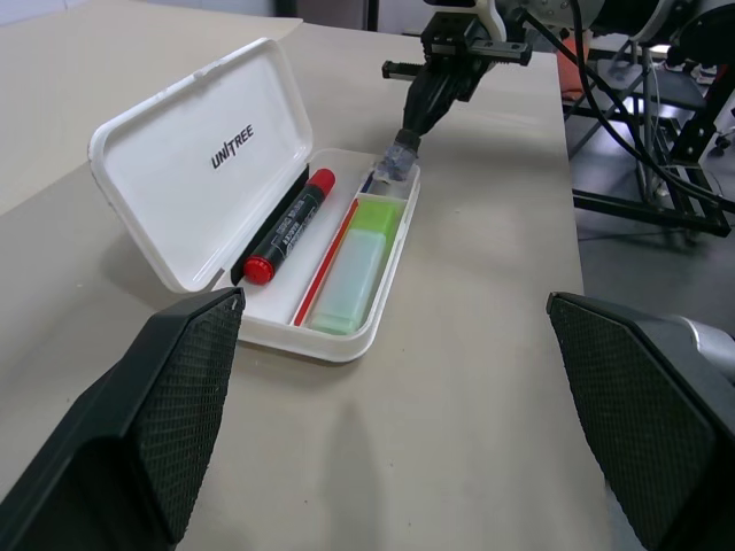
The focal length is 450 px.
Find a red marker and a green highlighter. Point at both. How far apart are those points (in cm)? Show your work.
Red marker: at (273, 249), depth ≈ 26.6 cm
Green highlighter: at (338, 315), depth ≈ 23.3 cm
Difference in the image plane ≈ 5.4 cm
Depth difference = 26.6 − 23.3 = 3.3 cm
Distance = √(difference in the image plane² + depth difference²) = √(5.4² + 3.3²) = 6.3 cm
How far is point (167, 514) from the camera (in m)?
0.064
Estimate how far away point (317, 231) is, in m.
0.298
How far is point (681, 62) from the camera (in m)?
0.352
